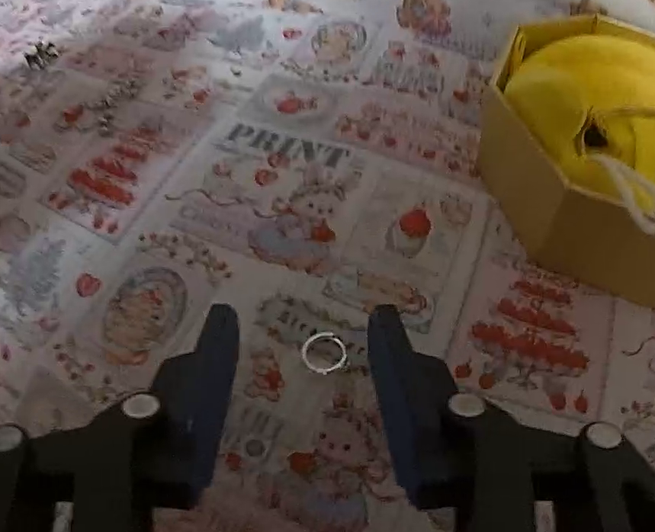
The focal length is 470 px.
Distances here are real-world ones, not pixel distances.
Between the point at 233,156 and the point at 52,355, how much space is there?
4.11 inches

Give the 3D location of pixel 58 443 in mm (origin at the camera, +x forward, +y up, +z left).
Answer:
(67, -32, 45)

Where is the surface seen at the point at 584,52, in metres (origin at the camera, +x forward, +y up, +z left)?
(0.165, 0.088, -0.114)

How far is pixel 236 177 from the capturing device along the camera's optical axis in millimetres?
176

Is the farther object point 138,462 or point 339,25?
point 339,25

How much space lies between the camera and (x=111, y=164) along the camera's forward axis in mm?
184

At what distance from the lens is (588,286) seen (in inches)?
5.62

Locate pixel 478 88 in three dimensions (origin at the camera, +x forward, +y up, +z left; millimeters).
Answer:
(197, 80, -71)

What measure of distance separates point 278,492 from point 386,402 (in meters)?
0.047

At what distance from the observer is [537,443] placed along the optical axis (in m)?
0.073

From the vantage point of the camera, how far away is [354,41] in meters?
0.217

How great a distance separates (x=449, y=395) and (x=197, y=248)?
10.5 cm

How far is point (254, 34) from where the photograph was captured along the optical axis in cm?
22.8

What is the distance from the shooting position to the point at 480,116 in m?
0.190

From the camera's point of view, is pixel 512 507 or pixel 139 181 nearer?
pixel 512 507

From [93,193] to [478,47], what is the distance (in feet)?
0.644

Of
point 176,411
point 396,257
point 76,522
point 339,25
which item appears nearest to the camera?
point 76,522

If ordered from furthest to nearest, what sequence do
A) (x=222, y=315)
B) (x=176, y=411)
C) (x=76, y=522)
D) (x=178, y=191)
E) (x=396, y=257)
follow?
(x=178, y=191) > (x=396, y=257) > (x=222, y=315) > (x=176, y=411) > (x=76, y=522)

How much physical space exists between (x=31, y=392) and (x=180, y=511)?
6.5 centimetres

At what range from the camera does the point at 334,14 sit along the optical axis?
230 millimetres

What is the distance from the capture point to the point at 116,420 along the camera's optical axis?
7.2cm

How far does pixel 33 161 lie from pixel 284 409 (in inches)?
6.53
